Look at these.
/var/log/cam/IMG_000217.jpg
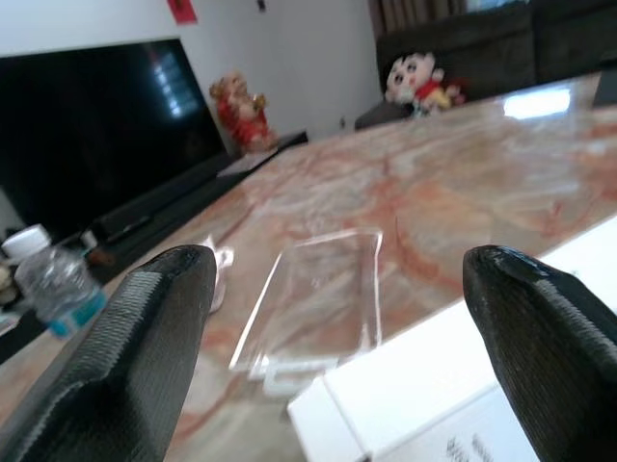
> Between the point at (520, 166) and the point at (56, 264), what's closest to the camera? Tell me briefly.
The point at (56, 264), by the look of it.
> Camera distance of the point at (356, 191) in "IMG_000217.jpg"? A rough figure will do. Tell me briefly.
Close to 22 inches.
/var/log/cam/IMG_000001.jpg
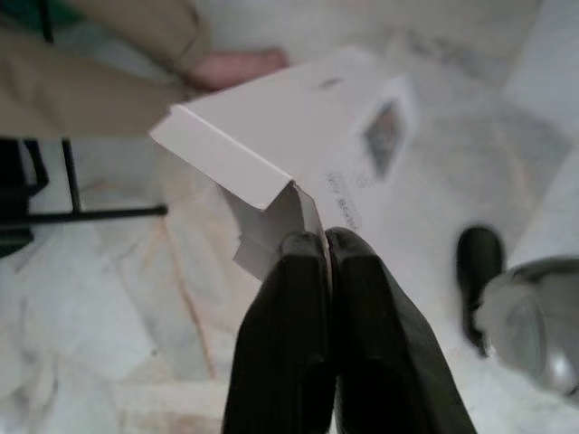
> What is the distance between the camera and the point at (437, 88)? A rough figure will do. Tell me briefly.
About 24 inches from the camera.
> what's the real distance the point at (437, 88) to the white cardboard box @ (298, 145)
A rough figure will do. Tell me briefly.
My estimate is 23 inches.
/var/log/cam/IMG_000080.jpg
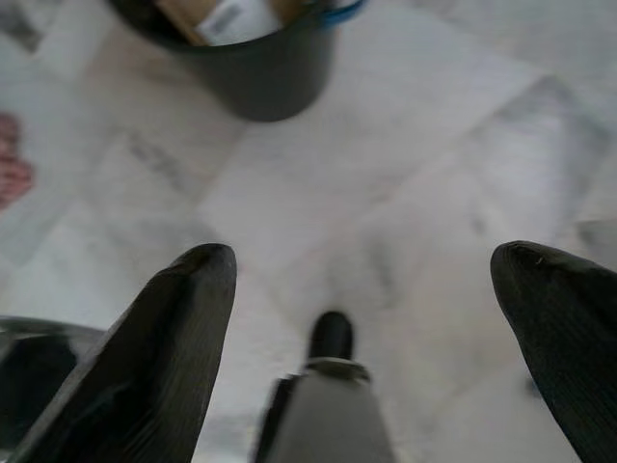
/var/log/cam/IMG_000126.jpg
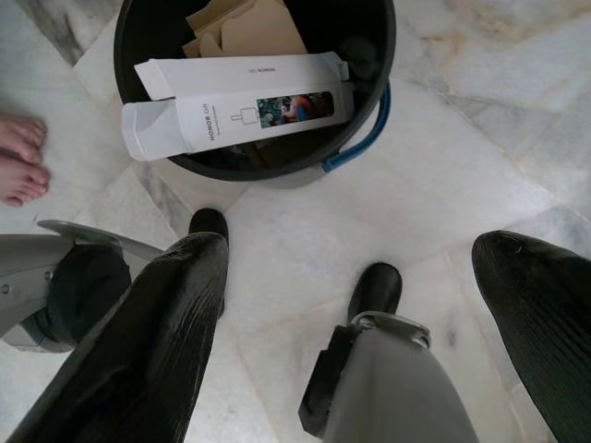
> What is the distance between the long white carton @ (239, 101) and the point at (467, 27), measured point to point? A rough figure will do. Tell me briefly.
I get 17 inches.
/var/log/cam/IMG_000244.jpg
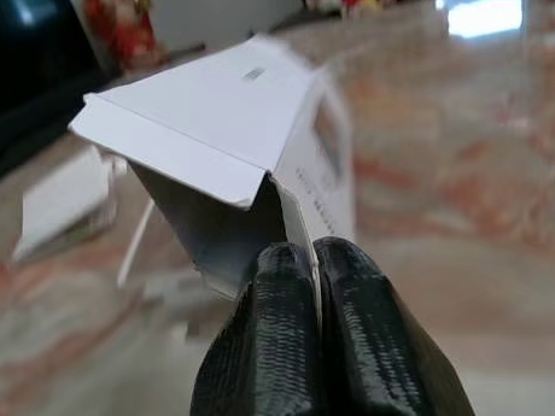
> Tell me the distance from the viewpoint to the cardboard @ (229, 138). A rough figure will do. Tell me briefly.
Depth: 5 inches.
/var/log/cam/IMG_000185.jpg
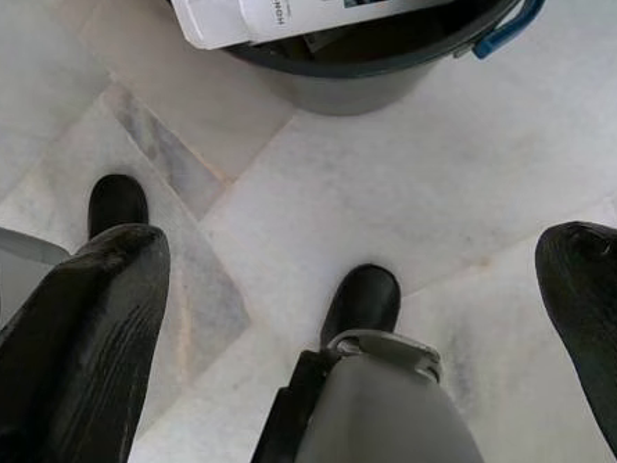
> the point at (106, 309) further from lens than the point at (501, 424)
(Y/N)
N
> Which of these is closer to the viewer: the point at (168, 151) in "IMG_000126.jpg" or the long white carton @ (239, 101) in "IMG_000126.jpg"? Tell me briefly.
That's the point at (168, 151) in "IMG_000126.jpg".
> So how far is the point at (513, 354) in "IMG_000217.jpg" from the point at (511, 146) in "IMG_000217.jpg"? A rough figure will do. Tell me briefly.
About 21 inches apart.
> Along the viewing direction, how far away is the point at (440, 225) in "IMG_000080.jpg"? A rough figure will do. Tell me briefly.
The depth is 25 inches.
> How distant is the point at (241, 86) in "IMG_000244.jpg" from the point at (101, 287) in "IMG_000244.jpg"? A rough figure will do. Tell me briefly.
Around 7 inches.
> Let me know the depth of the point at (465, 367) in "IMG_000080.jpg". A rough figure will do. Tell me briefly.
It's about 24 inches away.
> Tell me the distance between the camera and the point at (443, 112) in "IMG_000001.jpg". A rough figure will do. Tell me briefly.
It's roughly 24 inches from the lens.
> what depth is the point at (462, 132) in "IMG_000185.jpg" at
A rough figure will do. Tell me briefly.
Roughly 24 inches from the viewpoint.
